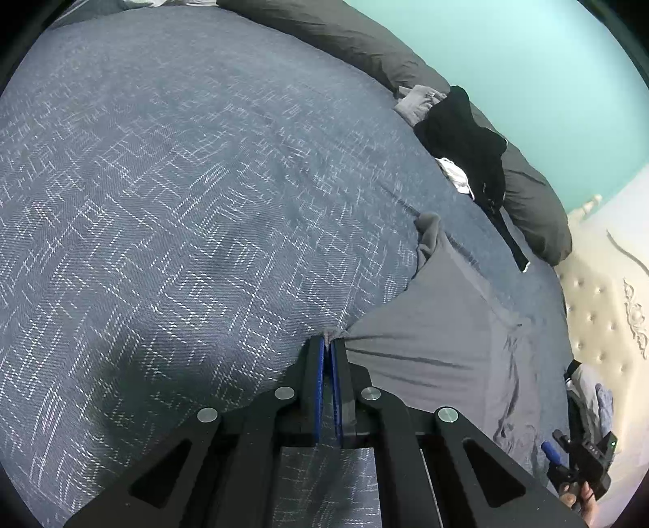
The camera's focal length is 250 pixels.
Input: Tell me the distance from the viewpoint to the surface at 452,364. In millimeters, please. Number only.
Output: 176
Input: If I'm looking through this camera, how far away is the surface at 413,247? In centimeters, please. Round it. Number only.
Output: 22
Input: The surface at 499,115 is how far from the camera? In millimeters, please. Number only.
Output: 709
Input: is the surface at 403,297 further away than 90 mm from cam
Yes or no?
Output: yes
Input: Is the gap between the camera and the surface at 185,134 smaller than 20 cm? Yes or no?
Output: yes
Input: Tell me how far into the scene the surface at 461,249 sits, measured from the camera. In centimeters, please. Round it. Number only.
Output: 29
